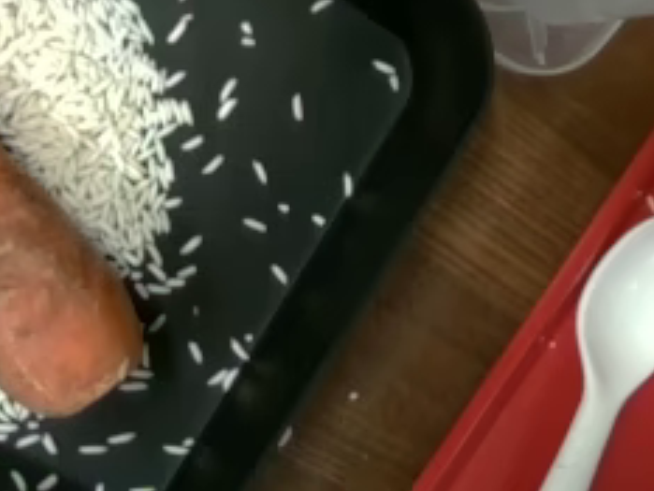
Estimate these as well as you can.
**Question:** Please verify whether the lens is less than 20cm from point column 60, row 136. Answer yes or no.
**Answer:** No

**Question:** Estimate the distance from the camera to point column 43, row 108. Give it in cm. A rough figure will do.
**Answer:** About 24cm

**Question:** Depth reading at point column 186, row 43 (cm)? A rough figure will do.
**Answer:** About 24cm

**Question:** Check whether the distance from the camera to point column 503, row 102 is below 48cm. Answer yes or no.
**Answer:** Yes

**Question:** Distance, point column 60, row 136 to point column 503, row 102 (cm)? A rough figure will do.
**Answer:** About 12cm

**Question:** Give me the range from the camera to point column 534, row 68. Give it in cm. A rough figure will do.
**Answer:** About 25cm

